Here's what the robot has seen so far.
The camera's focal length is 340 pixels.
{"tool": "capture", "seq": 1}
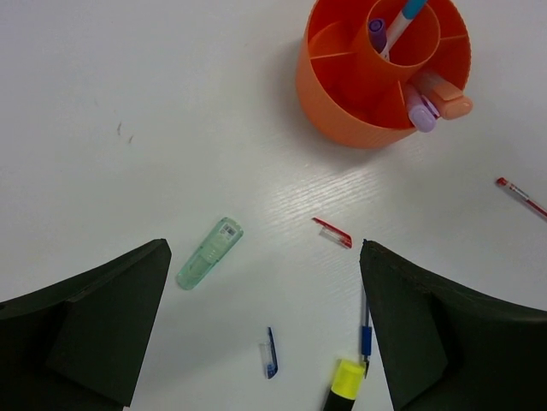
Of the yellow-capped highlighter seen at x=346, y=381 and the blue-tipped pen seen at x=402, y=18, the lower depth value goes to the blue-tipped pen.
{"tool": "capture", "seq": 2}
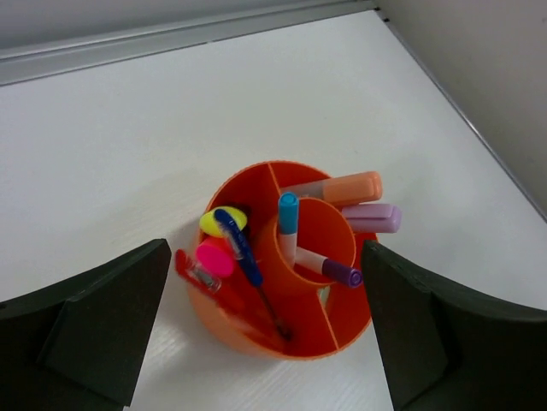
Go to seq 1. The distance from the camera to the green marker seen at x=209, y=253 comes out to 34.0 cm.
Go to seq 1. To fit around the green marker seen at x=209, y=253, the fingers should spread 2.5 cm.
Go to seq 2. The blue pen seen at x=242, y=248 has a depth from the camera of 20.8 cm.
